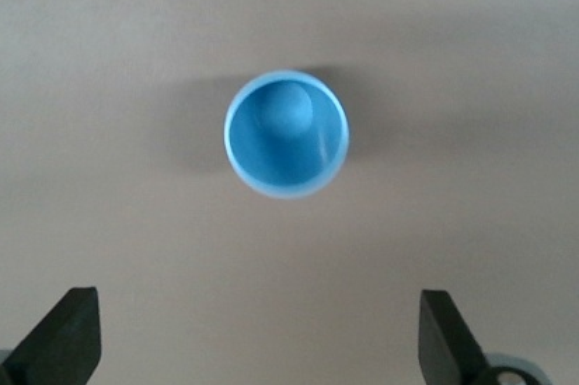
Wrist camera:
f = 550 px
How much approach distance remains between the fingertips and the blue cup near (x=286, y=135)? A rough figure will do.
Approx. 27 cm

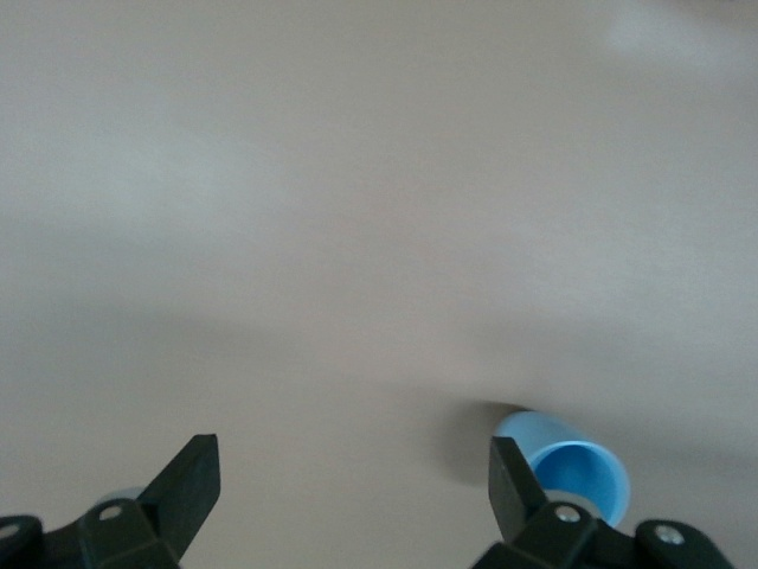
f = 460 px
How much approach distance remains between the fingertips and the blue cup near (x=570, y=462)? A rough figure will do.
Approx. 20 cm

